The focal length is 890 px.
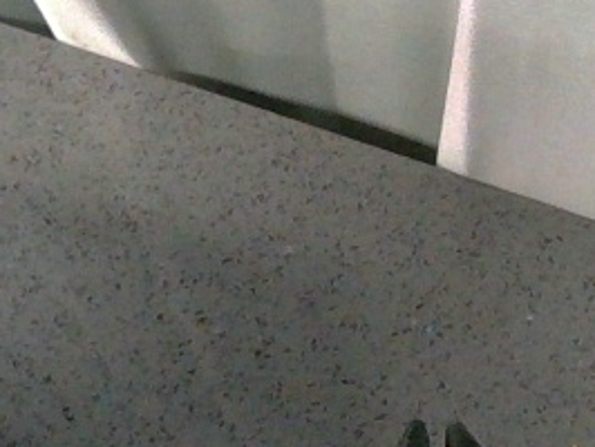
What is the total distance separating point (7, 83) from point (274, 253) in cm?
15.7

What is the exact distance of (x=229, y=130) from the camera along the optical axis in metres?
0.388

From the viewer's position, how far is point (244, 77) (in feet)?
1.450

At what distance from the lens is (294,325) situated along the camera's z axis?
1.110ft

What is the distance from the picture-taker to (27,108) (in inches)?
16.01

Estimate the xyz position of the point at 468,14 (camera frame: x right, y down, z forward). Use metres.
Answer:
(0.053, -0.065, 0.275)

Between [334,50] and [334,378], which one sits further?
[334,50]

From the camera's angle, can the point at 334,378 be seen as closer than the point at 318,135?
Yes

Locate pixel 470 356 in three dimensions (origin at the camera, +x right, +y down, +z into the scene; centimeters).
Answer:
(6.4, 4.9, 32.4)

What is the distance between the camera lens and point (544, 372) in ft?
1.042

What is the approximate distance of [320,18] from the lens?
0.398 m

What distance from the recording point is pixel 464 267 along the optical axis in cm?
34.3

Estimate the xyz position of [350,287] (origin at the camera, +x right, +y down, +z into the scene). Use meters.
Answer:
(0.021, 0.025, 0.344)

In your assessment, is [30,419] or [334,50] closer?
[30,419]

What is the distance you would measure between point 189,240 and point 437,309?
0.339ft

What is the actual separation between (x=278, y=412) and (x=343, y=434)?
0.025 meters

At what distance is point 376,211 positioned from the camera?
1.180ft

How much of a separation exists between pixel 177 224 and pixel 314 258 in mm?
59

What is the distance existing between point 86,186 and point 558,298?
19.9cm

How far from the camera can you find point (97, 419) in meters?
0.328

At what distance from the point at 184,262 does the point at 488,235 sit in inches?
4.76
